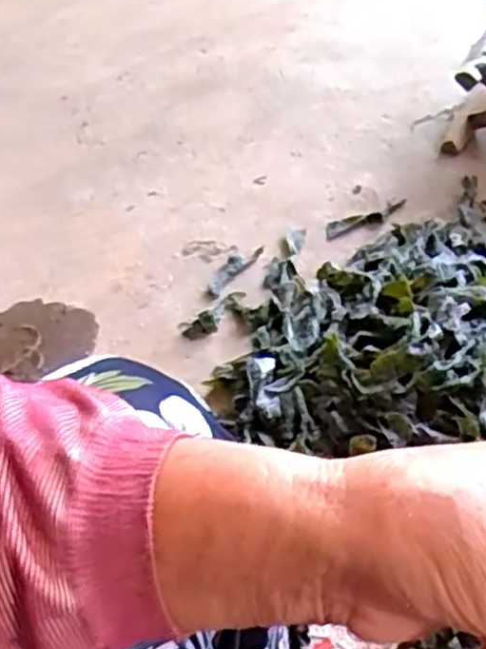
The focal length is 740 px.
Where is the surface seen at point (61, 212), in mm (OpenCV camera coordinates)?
(-251, -156, 1060)

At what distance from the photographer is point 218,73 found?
4.198 feet

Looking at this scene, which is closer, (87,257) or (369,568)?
(369,568)

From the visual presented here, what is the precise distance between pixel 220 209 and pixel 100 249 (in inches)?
6.63

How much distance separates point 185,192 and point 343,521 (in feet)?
2.958

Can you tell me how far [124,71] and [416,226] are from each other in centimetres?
61.1

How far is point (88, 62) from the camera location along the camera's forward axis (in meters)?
1.344

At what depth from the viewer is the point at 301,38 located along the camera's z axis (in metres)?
1.280

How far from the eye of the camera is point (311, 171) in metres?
1.051

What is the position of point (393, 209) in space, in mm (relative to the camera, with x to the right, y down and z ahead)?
(202, -153, 977)

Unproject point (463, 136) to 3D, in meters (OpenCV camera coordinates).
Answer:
(0.316, -0.269, 1.037)

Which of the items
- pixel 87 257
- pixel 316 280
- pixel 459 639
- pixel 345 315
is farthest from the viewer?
pixel 87 257

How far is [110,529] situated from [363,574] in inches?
2.78

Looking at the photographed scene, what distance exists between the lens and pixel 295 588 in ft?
0.668

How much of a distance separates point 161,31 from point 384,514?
126.4cm

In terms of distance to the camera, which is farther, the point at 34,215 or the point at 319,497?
the point at 34,215

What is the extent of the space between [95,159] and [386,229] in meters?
0.463

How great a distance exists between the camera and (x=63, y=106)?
1.222 meters

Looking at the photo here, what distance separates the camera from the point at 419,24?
4.125ft

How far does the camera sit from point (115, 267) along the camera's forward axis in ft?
3.166

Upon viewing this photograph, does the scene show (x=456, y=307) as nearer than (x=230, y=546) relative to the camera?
No

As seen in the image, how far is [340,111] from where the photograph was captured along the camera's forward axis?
111.4 cm

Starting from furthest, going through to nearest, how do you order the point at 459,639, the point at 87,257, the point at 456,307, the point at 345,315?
1. the point at 87,257
2. the point at 345,315
3. the point at 456,307
4. the point at 459,639
